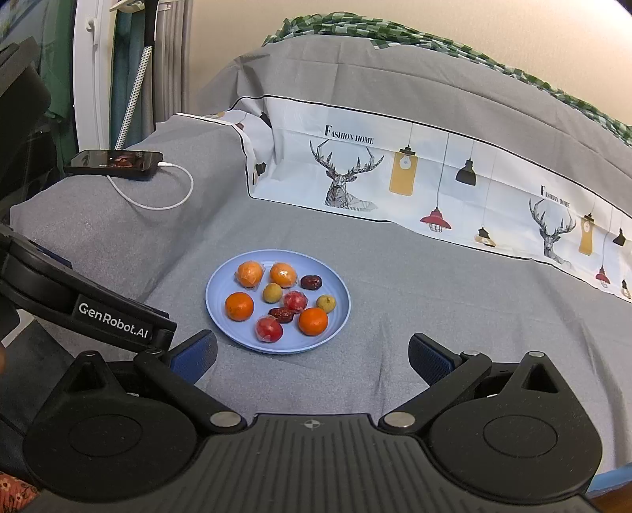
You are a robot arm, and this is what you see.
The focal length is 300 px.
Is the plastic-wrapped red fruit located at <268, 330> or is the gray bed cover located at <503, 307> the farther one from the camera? Farther: the gray bed cover
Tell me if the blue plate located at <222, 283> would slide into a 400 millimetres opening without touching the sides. Yes
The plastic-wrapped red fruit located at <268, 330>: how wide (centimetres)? Something like 3 centimetres.
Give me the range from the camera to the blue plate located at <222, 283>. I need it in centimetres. The depth is 42 centimetres.
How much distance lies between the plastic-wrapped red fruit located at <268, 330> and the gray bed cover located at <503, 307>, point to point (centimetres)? Looks like 42 centimetres.
